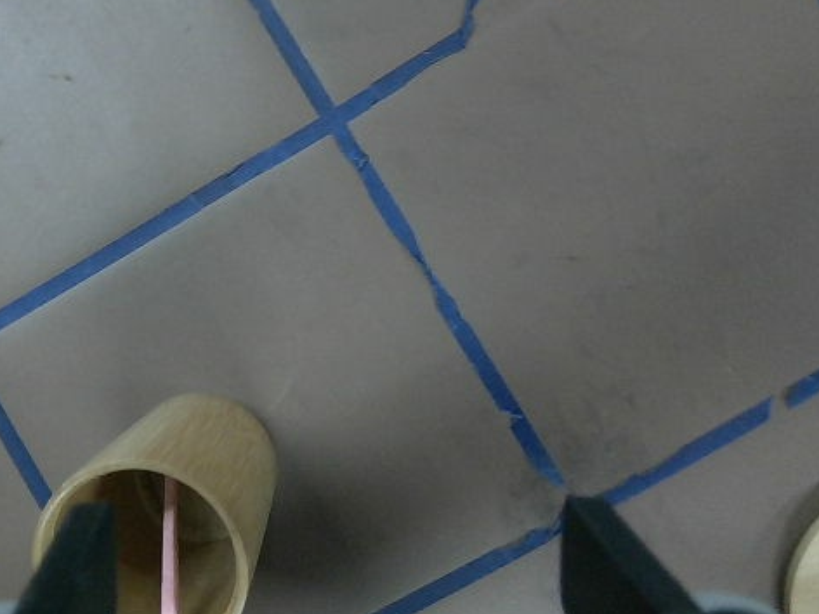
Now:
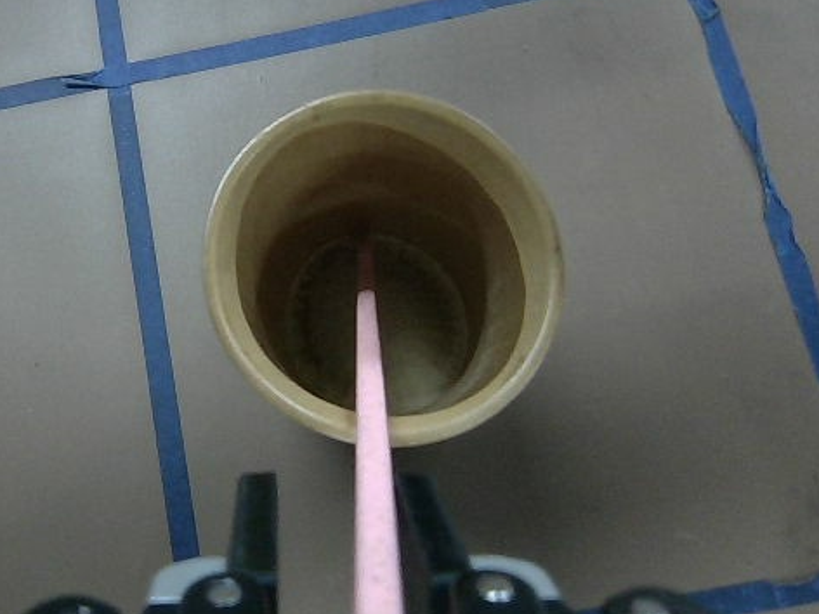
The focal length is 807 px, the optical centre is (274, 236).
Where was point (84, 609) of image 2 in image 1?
on the gripper
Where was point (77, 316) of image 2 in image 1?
[0, 528]
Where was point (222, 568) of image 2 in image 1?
on the gripper
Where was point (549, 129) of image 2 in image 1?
[275, 287]
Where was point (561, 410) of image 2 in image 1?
[341, 483]
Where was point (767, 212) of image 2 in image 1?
[438, 302]
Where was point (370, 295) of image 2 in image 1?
[172, 513]
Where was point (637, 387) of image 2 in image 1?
[385, 452]
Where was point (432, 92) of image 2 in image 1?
[186, 285]
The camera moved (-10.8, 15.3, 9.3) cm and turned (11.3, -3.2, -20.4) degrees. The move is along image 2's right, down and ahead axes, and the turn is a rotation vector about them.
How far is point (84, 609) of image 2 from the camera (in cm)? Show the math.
Match in image 1: it moves with the camera, so can't triangulate
Depth ≈ 10.7 cm
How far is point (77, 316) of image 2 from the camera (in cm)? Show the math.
Match in image 1: (0, 528)
Lens distortion: small
Without the rotation = (0, 528) rotated by (-11.3, 3.2, 20.4) degrees = (-90, 594)
Shift in y = 594 - 316 = 278 px
Pixels from centre = 594 - 236 = 358 px
Depth = (focal length × move down - pixels from centre × move ahead) / shift = (807 × 15.3 - 358 × 9.3) / 278 = (12347.1 - 3329.4) / 278 = 9017.7 / 278 = 32.4 cm
